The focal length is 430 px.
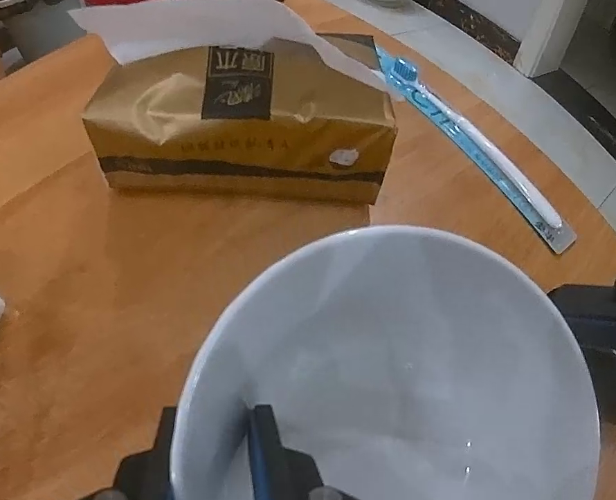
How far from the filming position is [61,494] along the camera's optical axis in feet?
0.48

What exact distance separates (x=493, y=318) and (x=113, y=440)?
0.547 feet

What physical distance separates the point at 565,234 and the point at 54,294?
0.33 m

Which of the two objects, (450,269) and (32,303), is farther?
(32,303)

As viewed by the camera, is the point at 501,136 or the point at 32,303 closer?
the point at 32,303

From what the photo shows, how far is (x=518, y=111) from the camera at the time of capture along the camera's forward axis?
1.14 meters

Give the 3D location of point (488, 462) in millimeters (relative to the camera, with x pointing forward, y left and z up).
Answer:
(127, -68, -70)

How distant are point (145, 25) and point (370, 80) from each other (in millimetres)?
106

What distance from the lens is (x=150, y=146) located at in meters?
0.20

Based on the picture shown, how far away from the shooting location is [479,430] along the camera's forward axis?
0.13 meters

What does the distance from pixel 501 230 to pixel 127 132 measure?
0.748 ft

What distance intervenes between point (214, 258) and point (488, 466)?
165 mm

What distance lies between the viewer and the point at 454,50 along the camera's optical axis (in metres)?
1.27

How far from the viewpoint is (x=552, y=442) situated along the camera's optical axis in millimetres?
109

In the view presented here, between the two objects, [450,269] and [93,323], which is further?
[93,323]

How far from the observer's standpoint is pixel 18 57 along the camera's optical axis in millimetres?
1082

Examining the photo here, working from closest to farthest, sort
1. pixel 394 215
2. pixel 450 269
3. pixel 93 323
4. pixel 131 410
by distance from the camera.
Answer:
pixel 450 269
pixel 131 410
pixel 93 323
pixel 394 215

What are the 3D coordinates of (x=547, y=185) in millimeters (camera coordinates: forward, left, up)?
(287, -186, 54)

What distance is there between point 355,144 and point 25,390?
20.7 cm

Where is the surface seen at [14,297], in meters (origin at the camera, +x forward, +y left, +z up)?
(0.195, 0.163, -0.023)

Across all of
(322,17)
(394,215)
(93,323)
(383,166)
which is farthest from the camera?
(322,17)

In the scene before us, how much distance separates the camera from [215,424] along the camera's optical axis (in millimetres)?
101

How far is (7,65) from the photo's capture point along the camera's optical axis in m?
1.07
